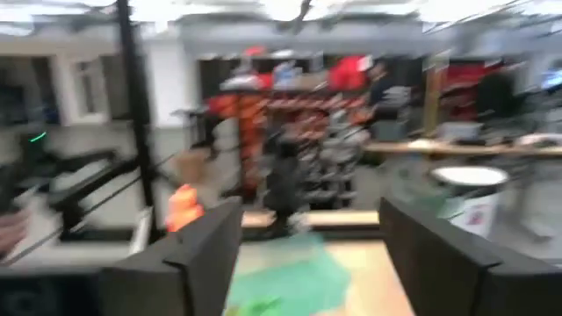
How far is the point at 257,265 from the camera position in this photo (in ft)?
2.213

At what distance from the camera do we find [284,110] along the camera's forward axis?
2301 mm

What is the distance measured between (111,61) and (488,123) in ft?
16.836

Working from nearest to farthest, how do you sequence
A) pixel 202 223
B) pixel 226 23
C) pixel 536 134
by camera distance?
1. pixel 202 223
2. pixel 536 134
3. pixel 226 23

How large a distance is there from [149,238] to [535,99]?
3.317m

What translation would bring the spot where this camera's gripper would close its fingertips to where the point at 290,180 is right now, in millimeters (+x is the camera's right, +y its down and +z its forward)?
(6, 26, 476)

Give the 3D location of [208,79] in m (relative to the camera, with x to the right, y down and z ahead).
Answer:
(-0.946, -1.018, 3.634)

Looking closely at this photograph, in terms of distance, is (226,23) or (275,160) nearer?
(275,160)

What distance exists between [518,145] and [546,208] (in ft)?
3.462

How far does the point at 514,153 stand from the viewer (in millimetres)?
2049

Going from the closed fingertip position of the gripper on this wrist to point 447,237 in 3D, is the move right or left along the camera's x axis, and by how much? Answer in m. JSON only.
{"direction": "right", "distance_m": 0.031}

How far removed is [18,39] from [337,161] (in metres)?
5.235

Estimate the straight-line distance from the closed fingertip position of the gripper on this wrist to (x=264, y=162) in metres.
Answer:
0.515

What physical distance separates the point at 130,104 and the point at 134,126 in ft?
0.184

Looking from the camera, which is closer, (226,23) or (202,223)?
(202,223)

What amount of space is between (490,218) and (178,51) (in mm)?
4395

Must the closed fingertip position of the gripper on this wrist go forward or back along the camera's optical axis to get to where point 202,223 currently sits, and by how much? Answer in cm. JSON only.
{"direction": "back", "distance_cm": 2.9}

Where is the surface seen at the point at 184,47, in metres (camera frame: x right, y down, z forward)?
(-1.489, -1.695, 4.314)

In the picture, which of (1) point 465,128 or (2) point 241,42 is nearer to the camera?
(1) point 465,128

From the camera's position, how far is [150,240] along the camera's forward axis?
0.767m

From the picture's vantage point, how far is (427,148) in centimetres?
209.8

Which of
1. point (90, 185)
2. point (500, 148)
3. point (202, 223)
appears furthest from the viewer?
point (500, 148)

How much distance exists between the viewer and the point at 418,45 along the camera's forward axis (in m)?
3.980

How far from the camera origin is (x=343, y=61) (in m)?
2.158

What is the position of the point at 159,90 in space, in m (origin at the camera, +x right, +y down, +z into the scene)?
(-1.967, -1.088, 4.523)

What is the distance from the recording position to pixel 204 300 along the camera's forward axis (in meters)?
0.070

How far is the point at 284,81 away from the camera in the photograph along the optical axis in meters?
2.229
